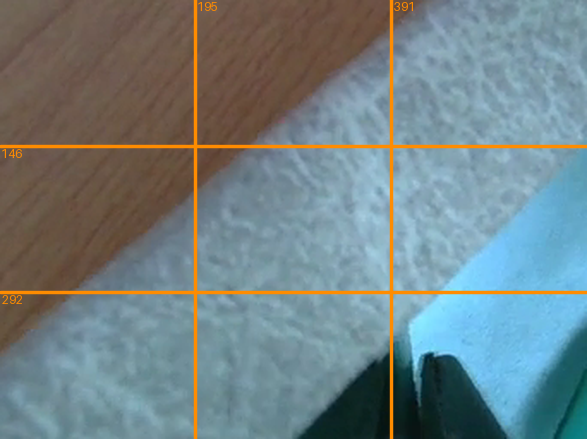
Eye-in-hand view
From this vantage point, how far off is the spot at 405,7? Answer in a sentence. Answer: In this image, the depth of the spot at 405,7 is roughly 5.4 inches.
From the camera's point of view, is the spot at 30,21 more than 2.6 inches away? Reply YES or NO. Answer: YES
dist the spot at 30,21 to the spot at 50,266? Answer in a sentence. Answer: The distance from the spot at 30,21 to the spot at 50,266 is 1.8 inches.
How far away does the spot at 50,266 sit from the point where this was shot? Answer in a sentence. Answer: The spot at 50,266 appears at a camera distance of 4.9 inches.
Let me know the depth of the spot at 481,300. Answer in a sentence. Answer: Looking through the camera, the spot at 481,300 is about 4.9 inches away.
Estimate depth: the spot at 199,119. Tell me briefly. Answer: The depth at the spot at 199,119 is 5.1 inches.
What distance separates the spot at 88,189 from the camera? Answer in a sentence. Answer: The estimated depth of the spot at 88,189 from the camera is 5.0 inches.
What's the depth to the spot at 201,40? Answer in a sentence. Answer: From where the picture was taken, the spot at 201,40 is about 5.2 inches away.
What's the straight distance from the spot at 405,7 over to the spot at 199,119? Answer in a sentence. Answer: The real-world distance between the spot at 405,7 and the spot at 199,119 is approximately 1.9 inches.
